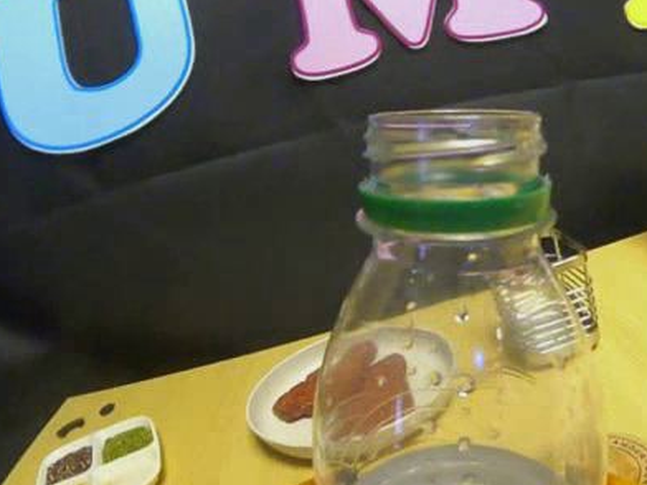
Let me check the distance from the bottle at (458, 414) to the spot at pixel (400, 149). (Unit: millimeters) 53 mm
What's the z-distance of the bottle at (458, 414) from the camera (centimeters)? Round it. 9 cm
